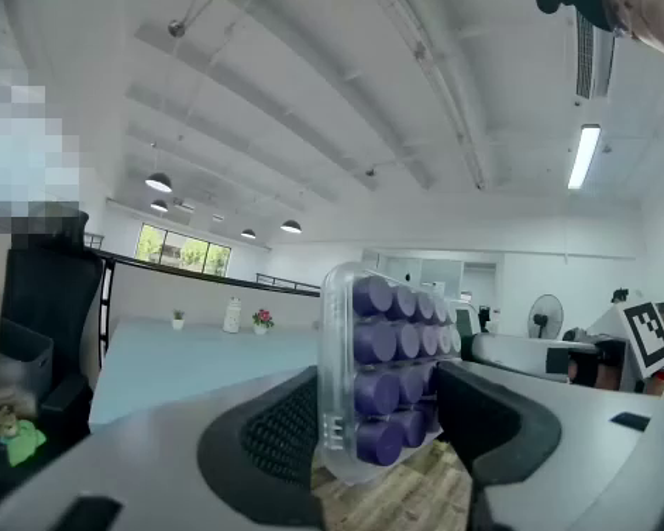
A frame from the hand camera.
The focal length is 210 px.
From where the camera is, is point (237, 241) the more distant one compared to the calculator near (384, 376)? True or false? True
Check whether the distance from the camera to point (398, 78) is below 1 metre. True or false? False
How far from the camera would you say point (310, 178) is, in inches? 205.2 inches
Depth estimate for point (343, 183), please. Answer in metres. 5.149 metres
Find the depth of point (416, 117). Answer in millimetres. 2548 millimetres
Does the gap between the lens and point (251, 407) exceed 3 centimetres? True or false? True
